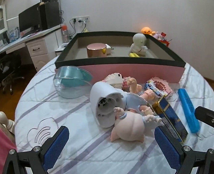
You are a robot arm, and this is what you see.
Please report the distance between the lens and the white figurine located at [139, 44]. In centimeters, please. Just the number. 28.7
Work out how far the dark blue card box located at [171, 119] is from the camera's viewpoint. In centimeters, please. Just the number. 11.5
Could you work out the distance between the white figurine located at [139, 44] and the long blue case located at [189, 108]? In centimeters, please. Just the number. 22.8
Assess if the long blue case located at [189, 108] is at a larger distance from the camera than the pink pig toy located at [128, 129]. yes
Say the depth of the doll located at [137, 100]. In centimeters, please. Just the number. 12.3
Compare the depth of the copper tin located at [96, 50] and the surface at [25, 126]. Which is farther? copper tin located at [96, 50]
